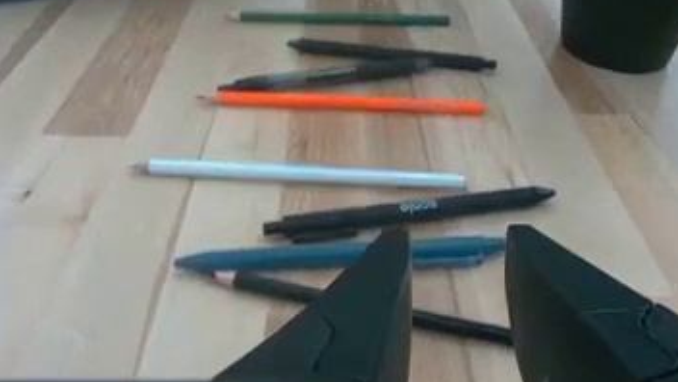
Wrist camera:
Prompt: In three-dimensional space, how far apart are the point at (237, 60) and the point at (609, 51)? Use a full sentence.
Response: The Euclidean distance from the point at (237, 60) to the point at (609, 51) measures 10.2 inches.

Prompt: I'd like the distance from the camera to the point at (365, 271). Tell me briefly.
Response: The scene depth at the point at (365, 271) is 3.4 inches.

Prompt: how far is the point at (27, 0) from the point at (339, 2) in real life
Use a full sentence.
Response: The 3D distance between the point at (339, 2) and the point at (27, 0) comes to 9.5 inches.

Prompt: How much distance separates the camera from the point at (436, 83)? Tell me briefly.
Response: The scene depth at the point at (436, 83) is 16.1 inches.

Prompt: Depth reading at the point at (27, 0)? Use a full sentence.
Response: Along the camera's viewing axis, the point at (27, 0) is 19.5 inches out.

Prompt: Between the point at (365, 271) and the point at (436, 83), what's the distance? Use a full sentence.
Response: The distance from the point at (365, 271) to the point at (436, 83) is 13.3 inches.

